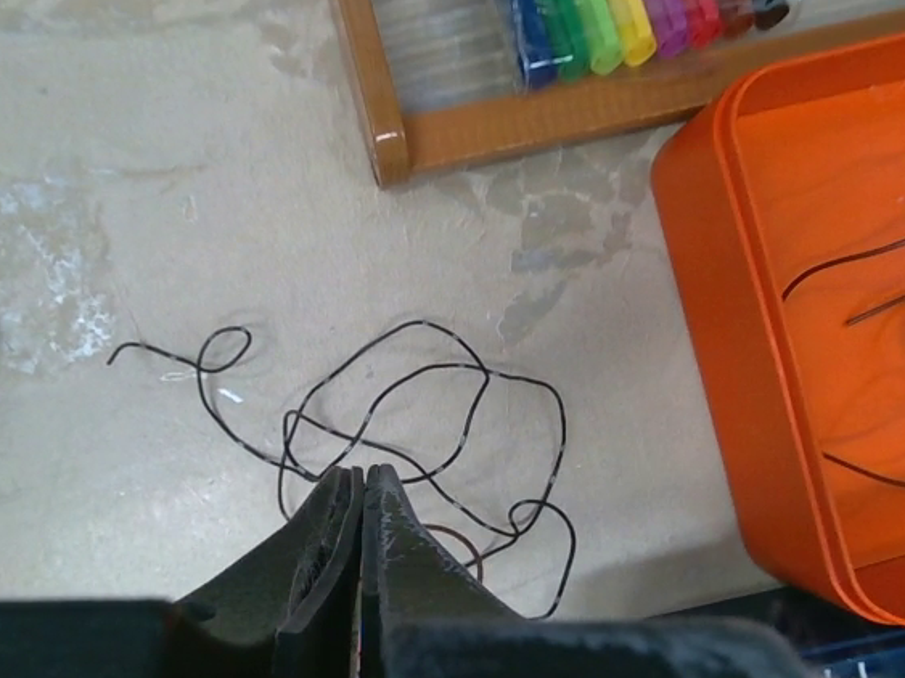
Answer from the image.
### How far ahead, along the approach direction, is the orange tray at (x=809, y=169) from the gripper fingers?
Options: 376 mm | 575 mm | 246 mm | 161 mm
161 mm

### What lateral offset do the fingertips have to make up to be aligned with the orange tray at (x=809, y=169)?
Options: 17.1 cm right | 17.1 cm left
17.1 cm right

